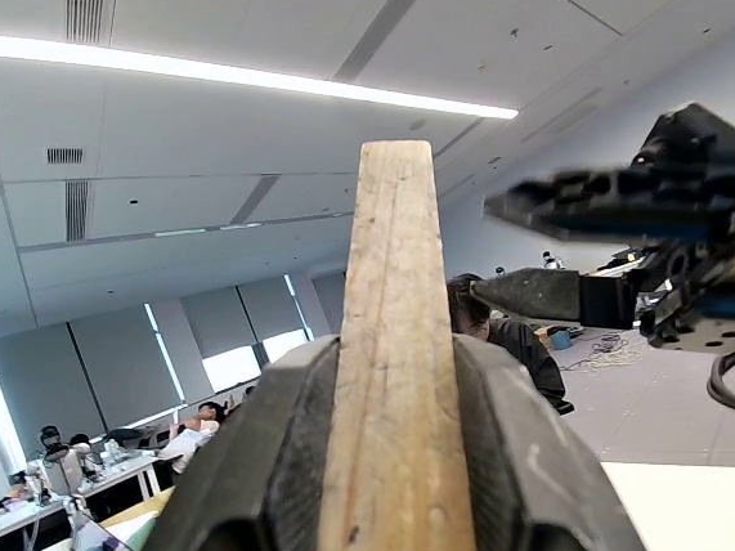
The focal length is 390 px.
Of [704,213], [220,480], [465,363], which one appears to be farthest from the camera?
[704,213]

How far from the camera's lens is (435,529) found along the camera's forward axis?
0.06 metres

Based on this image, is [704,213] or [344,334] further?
[704,213]

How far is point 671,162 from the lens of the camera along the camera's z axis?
6.27 inches

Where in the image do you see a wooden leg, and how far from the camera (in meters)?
(394, 227), 0.120 meters

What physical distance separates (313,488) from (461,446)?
0.03m

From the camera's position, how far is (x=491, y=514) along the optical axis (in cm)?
5.7

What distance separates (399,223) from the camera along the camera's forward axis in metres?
0.12

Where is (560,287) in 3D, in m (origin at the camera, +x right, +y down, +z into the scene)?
(0.105, 0.007, 0.207)

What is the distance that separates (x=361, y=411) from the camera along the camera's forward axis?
0.08 m

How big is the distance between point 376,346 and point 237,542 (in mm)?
49

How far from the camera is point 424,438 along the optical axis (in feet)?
0.24

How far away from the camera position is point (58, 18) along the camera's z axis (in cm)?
159.1

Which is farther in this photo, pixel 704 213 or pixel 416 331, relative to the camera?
pixel 704 213

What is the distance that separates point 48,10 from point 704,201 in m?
2.13

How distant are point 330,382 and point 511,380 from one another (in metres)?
0.04

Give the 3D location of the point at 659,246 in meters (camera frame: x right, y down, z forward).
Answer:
(0.133, -0.013, 0.174)

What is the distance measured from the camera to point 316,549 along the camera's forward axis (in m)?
0.06
